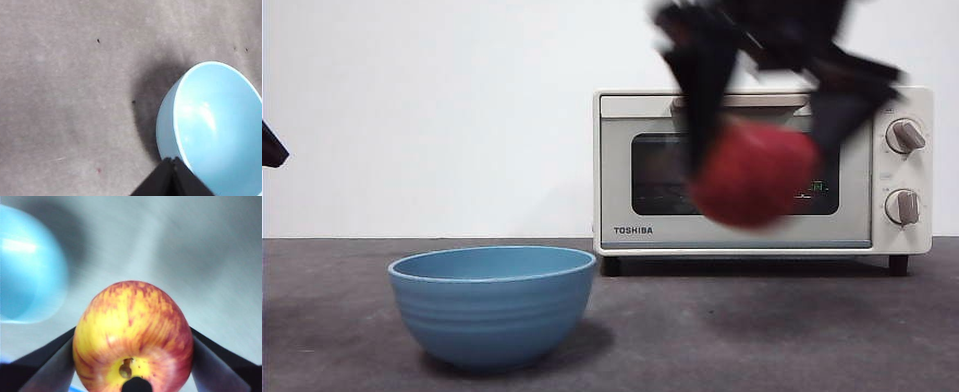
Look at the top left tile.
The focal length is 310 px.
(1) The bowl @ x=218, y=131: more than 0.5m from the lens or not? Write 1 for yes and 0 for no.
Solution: 0
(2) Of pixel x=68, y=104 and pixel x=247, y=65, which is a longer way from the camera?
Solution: pixel x=247, y=65
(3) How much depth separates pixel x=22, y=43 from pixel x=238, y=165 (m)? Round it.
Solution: 0.04
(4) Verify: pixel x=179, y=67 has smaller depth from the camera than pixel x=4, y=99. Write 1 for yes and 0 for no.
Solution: 0
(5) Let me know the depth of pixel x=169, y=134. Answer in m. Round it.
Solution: 0.23
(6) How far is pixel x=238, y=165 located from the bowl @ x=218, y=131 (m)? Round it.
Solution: 0.04
